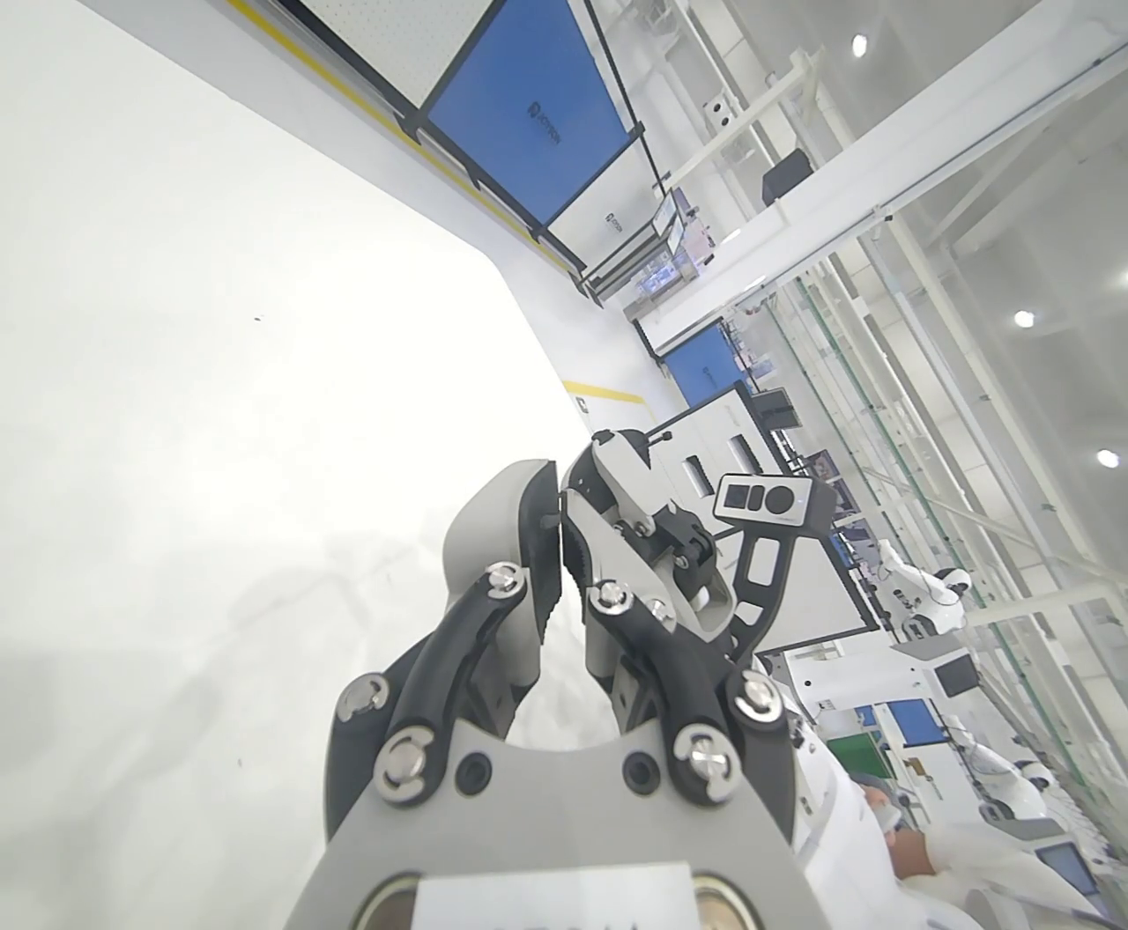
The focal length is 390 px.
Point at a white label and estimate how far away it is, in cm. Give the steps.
Position in the image: (617, 896)
Endpoints: (417, 896), (693, 896)
Size in pixels = 693 − 417 = 276 px
Real size ≈ 3.3 cm
Distance from the camera = focal length × real size ÷ size in pixels = 390 × 3.3 ÷ 276 = 4.7 cm
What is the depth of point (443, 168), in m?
2.326
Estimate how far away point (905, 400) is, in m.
3.720
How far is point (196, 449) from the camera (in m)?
0.181
